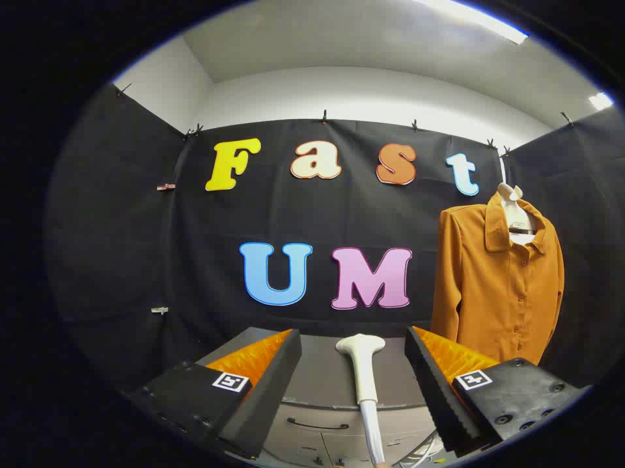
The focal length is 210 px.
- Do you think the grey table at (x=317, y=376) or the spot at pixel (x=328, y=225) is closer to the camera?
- the grey table at (x=317, y=376)
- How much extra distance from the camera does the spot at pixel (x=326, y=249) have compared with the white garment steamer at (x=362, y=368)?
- about 637 mm
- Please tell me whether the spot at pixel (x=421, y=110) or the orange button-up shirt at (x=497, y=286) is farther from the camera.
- the spot at pixel (x=421, y=110)
